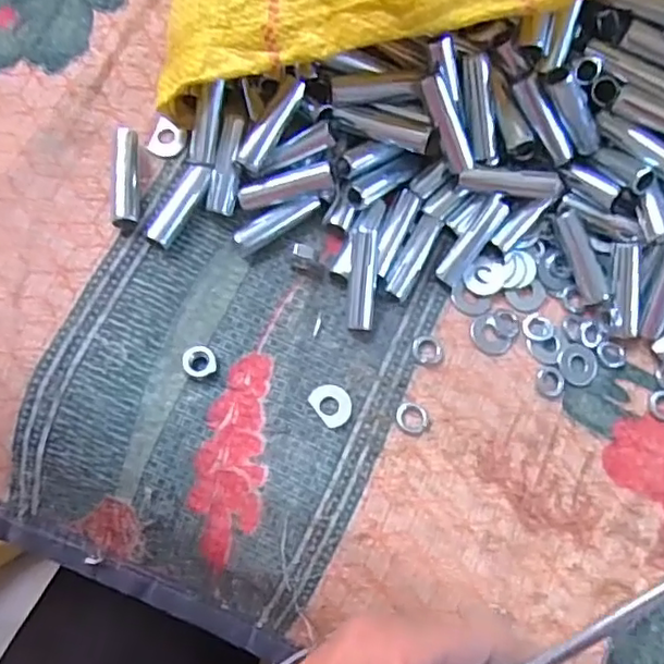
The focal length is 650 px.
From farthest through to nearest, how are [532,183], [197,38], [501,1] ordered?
1. [532,183]
2. [197,38]
3. [501,1]

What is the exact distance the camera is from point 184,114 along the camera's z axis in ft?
0.94

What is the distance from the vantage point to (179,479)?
0.26 meters

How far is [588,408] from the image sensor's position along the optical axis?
0.29 meters

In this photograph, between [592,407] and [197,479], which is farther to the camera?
[592,407]

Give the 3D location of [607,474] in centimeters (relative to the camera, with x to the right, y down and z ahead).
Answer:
(11.9, 6.1, 27.9)

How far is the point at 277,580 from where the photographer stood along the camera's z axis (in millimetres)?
269

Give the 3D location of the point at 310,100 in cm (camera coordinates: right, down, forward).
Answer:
(-0.9, -10.0, 27.8)

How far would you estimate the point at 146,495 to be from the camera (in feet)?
0.87

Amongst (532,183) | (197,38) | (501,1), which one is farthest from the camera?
(532,183)

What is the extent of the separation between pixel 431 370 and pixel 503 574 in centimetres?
8.7

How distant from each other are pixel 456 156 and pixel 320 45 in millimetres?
77

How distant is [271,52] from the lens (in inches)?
9.54

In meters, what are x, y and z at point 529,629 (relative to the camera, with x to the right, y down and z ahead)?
(0.077, 0.117, 0.254)

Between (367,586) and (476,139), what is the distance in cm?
19.3

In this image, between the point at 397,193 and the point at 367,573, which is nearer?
the point at 367,573

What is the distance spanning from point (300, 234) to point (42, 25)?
0.503 feet

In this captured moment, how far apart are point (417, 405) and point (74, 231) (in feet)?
0.54

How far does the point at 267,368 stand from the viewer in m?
0.27

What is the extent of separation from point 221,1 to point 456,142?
0.359 ft

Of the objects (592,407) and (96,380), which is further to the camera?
(592,407)

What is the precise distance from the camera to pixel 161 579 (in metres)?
0.30

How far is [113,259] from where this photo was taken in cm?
27.4
